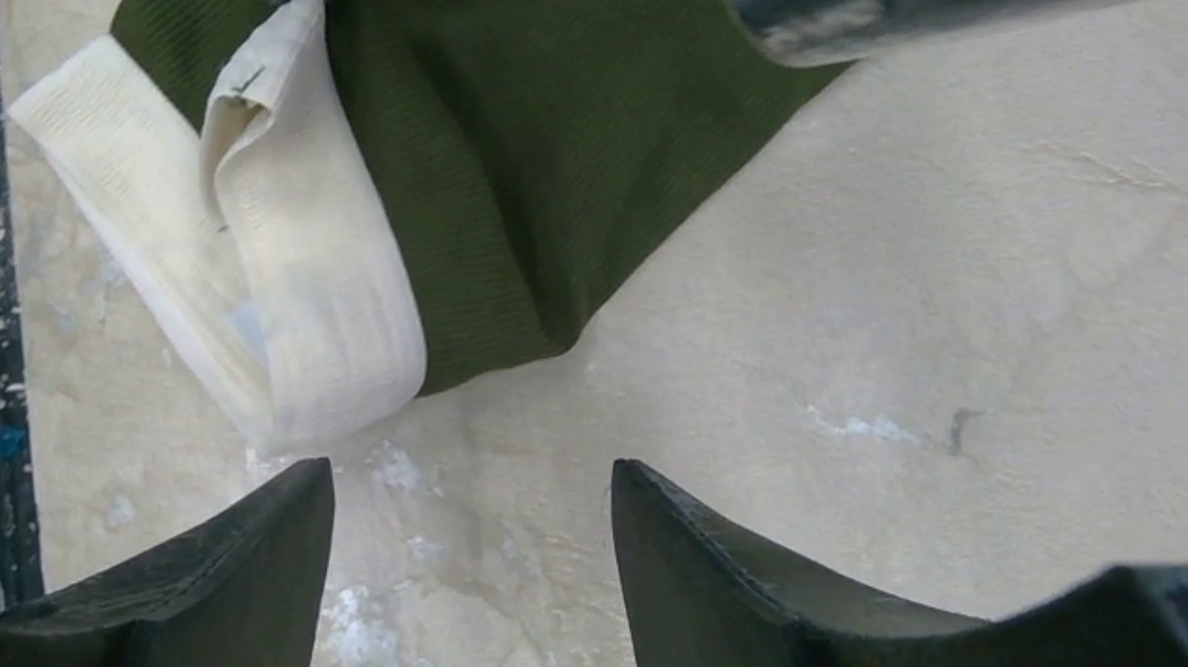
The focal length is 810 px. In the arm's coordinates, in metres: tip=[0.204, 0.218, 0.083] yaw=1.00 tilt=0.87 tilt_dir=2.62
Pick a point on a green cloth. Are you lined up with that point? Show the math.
Green cloth: at (563, 98)
Going straight down, the gripper lands at: (485, 447)
Offset right in the picture ≈ 0.022 m
Offset up in the picture ≈ 0.095 m
Picture right, in the arm's axes = (cos(yaw), sin(yaw)) = (cos(1.00), sin(1.00)) = (0.540, 0.841)
Picture up, in the arm's axes = (-sin(yaw), cos(yaw)) = (-0.841, 0.540)
Move = offset right · picture right + offset up · picture up = 0.022 · (0.540, 0.841) + 0.095 · (-0.841, 0.540) = (-0.068, 0.070) m
New position = tip + move = (0.204, 0.218) + (-0.068, 0.070) = (0.136, 0.288) m
Length of the move = √((-0.068)² + 0.070²) = 0.098 m
Lined up (within 0.02 m)? 0.098 ≥ 0.02, so no
